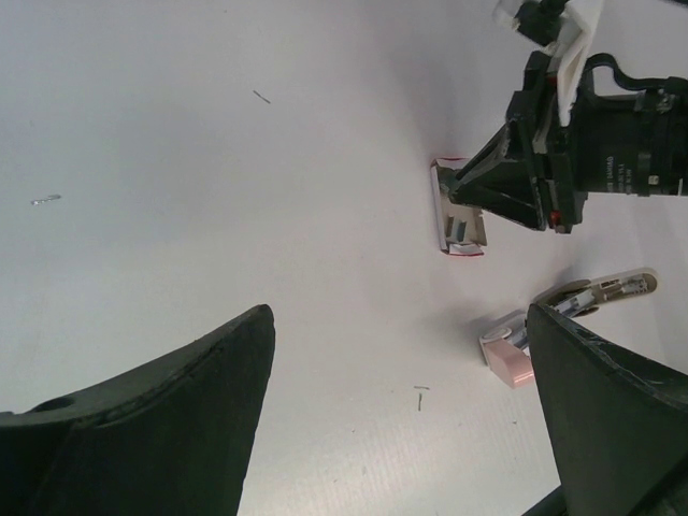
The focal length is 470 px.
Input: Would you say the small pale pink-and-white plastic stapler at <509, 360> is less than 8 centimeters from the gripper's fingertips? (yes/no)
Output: No
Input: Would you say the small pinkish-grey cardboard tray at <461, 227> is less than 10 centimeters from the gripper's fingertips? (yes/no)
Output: No
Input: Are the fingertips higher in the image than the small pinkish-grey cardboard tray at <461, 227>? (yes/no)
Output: No
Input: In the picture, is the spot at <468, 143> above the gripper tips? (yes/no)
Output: Yes
